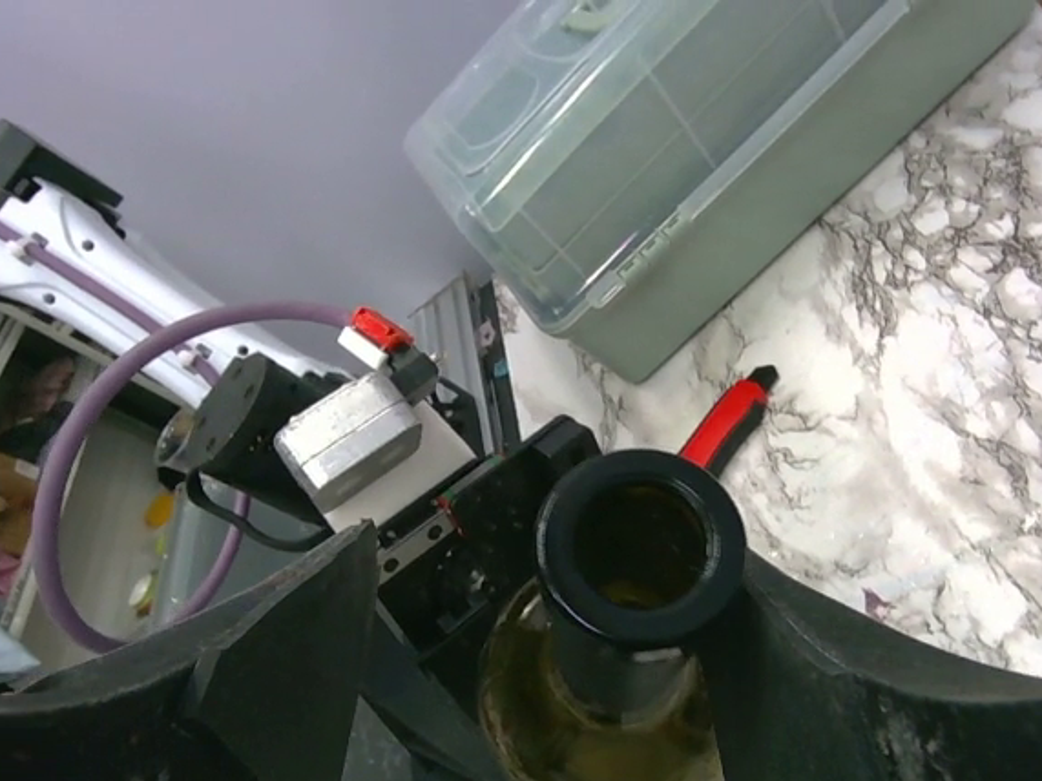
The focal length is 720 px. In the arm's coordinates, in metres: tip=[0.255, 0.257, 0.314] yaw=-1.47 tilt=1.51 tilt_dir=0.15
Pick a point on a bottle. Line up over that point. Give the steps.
Bottle: at (595, 716)
Where the gripper would land: (902, 774)
Offset right in the picture ≈ -0.008 m
Offset up in the picture ≈ -0.027 m (as if seen from straight overhead; perspective puts the point's pixel above the landing spot)
Picture right, in the arm's axes = (cos(yaw), sin(yaw)) = (cos(-1.47), sin(-1.47)) = (0.101, -0.995)
Picture up, in the arm's axes = (-sin(yaw), cos(yaw)) = (0.995, 0.101)
Move = offset right × picture right + offset up × picture up = -0.008 × (0.101, -0.995) + (-0.027) × (0.995, 0.101) = (-0.028, 0.005) m
Target = tip + move = (0.255, 0.257) + (-0.028, 0.005) = (0.227, 0.262) m
Distance to move = √((-0.028)² + 0.005²) = 0.028 m
Lined up already (within 0.02 m)? 0.028 ≥ 0.02, so no
